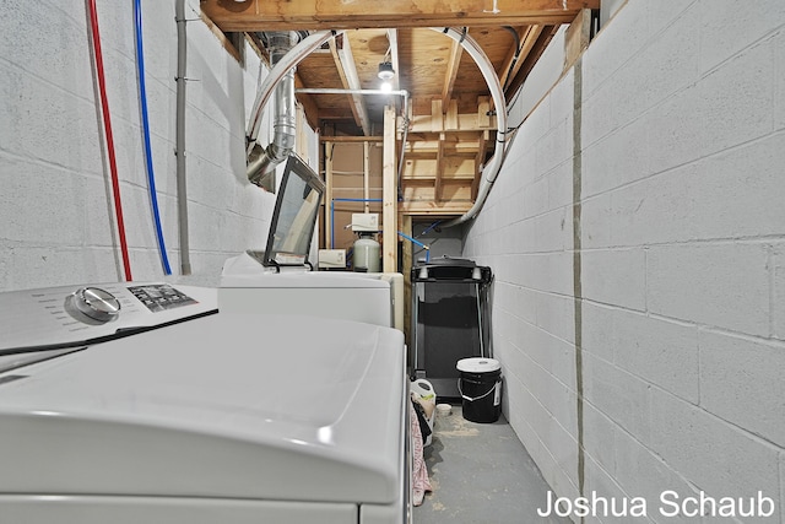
Q: The wooden beam at (389, 195) closer than the pink cloth on floor?
A: no
Q: The spot at (703, 68) closer than the metal vent pipe at (281, 114)?
A: yes
Q: The white washing machine at (312, 292) closer than the spot at (723, 22)?
A: no
Q: The spot at (87, 81) closer than the spot at (406, 154)?
A: yes
